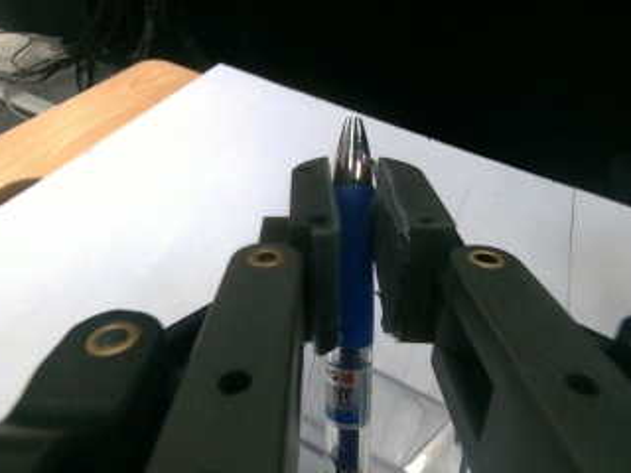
The spot at (95,229) lies at roughly 30.1 centimetres from the camera.
The blue ballpoint pen at (353,245) lies at roughly 9.6 centimetres from the camera.
The spot at (213,77) lies at roughly 46.4 centimetres from the camera.
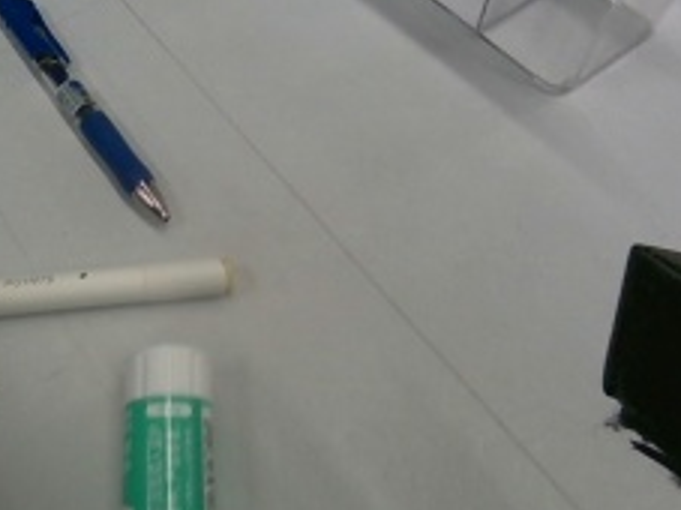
The white pen at (97,286) lies at roughly 20.2 centimetres from the camera.
The spot at (424,313) lies at roughly 21.8 centimetres from the camera.
The spot at (493,34) lies at roughly 27.5 centimetres from the camera.
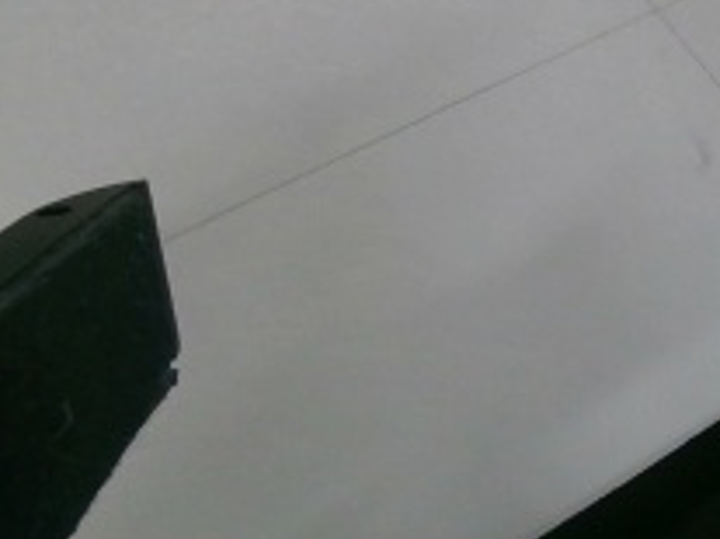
The spot at (311,22) lies at roughly 22.1 centimetres from the camera.
The spot at (245,161) lies at roughly 20.4 centimetres from the camera.
The spot at (349,286) lies at roughly 18.8 centimetres from the camera.
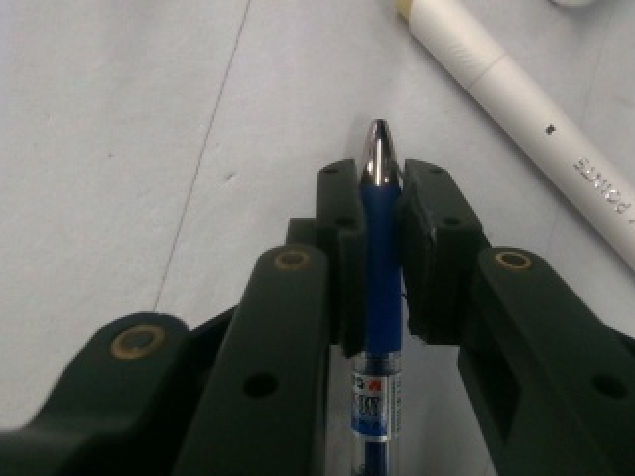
The blue pen at (380,246) lies at roughly 9.1 centimetres from the camera.
The spot at (278,34) lies at roughly 10.9 centimetres from the camera.
The spot at (489,298) lies at roughly 6.6 centimetres from the camera.
